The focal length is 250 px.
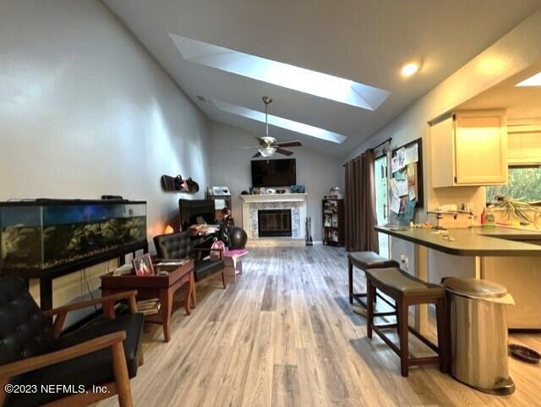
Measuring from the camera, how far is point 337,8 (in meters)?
1.75

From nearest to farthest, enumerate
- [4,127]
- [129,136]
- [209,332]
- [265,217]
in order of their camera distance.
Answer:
1. [4,127]
2. [209,332]
3. [129,136]
4. [265,217]

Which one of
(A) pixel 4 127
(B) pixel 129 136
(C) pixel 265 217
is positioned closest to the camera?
(A) pixel 4 127

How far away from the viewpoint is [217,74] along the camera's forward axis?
3.60m

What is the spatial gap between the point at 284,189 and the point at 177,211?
126 inches

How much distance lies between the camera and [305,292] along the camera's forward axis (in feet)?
10.7

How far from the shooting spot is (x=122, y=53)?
9.78 ft

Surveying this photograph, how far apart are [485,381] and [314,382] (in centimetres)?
104

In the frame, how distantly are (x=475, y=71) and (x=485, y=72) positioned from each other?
4.4 inches

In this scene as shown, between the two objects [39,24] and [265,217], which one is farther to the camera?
[265,217]

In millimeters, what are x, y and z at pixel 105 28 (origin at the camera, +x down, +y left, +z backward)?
(-1900, 1795, -2686)

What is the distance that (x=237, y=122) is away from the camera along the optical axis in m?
6.35

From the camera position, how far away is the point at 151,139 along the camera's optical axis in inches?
145

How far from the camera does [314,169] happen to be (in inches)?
275

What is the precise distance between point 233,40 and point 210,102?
3.01 meters

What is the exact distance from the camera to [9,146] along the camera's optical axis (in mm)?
1713

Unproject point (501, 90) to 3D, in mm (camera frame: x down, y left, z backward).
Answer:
(-881, -1798, -1923)

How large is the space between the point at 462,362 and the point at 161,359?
2.12 meters

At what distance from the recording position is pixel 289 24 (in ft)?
6.61

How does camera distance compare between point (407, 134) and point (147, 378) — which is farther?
point (407, 134)

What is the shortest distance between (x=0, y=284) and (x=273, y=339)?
1.85 m

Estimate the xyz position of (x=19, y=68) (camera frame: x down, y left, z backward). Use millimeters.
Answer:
(-968, 1810, -1780)

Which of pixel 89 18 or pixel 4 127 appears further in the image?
pixel 89 18
